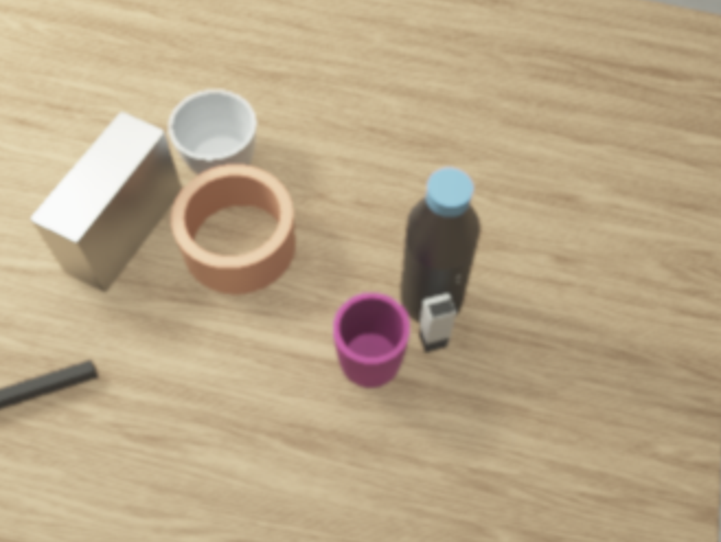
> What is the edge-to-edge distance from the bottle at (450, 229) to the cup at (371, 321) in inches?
0.8
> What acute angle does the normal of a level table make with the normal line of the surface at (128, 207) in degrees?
90
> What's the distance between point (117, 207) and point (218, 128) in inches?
5.6
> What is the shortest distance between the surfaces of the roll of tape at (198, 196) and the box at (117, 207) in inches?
0.9
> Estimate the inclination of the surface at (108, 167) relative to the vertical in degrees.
90
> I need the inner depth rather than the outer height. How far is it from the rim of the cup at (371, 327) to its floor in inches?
2.3
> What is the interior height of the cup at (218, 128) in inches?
2.0
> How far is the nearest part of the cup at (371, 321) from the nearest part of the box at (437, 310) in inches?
0.6
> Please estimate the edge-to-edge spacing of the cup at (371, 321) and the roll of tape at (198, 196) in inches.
3.0
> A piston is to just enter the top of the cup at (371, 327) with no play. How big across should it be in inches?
1.9
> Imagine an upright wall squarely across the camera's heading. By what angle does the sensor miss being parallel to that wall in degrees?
62
